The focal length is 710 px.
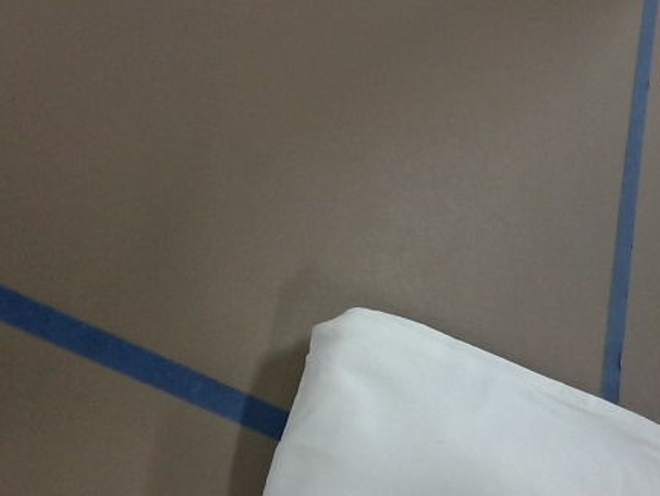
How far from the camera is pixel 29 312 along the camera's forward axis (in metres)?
0.225

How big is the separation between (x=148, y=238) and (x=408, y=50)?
6.03 inches

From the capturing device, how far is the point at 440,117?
0.319 metres

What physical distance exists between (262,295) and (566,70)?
0.686 feet

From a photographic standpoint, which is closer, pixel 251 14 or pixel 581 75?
pixel 251 14

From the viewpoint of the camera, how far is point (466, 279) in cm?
29.7

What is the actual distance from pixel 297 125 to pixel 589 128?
0.520 ft

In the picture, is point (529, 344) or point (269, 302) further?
point (529, 344)

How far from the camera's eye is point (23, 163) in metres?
0.239

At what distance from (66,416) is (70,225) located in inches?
2.47

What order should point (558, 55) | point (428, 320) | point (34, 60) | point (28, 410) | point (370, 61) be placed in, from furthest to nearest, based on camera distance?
point (558, 55) > point (370, 61) > point (428, 320) > point (34, 60) > point (28, 410)

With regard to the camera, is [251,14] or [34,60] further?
[251,14]

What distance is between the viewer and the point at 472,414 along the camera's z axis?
27.6 cm

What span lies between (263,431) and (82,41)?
0.158m

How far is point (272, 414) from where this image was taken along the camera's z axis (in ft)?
0.808

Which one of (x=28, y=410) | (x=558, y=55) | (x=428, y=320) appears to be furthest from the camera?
(x=558, y=55)

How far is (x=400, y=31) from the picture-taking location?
0.326 metres

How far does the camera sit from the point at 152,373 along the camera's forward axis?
9.23 inches

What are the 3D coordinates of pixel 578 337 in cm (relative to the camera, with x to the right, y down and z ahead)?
(10.7, 3.8, 31.0)

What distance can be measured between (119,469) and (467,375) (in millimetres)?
134

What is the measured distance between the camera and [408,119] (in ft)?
1.021

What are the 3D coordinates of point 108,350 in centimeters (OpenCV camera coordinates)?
(-7.2, 3.4, 23.1)

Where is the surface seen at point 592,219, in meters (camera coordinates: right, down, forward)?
(0.123, -0.013, 0.336)
